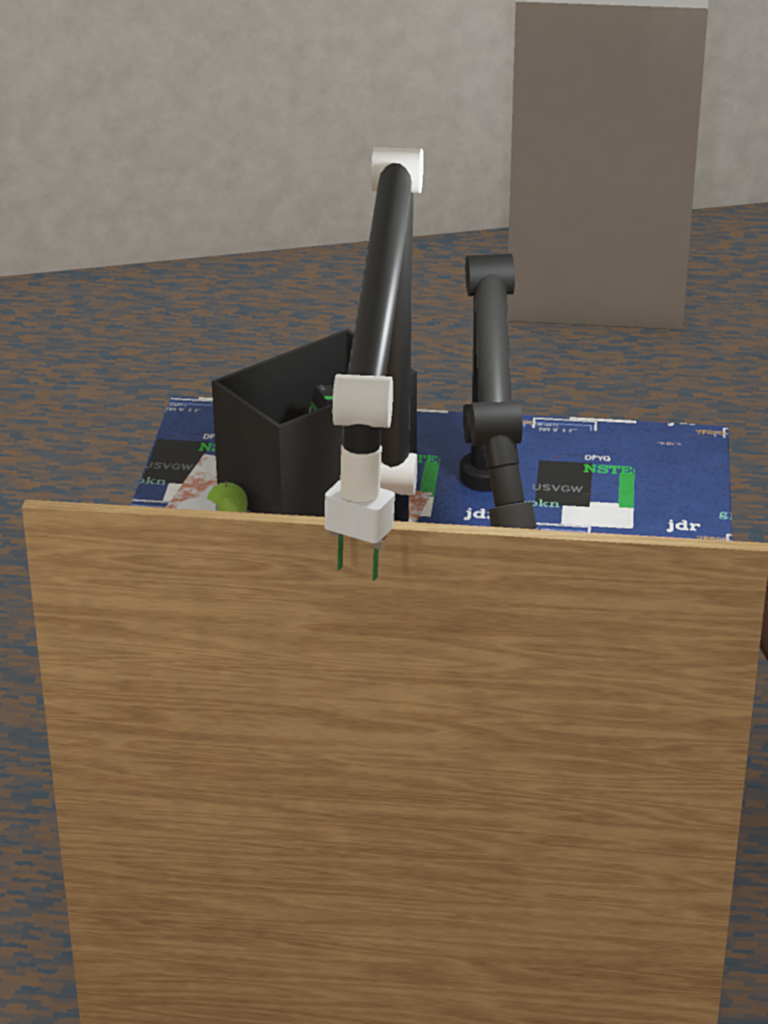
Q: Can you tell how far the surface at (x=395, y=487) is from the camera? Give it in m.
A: 3.74m
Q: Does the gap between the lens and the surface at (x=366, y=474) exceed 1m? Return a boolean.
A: true
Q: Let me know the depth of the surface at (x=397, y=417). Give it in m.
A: 3.69m
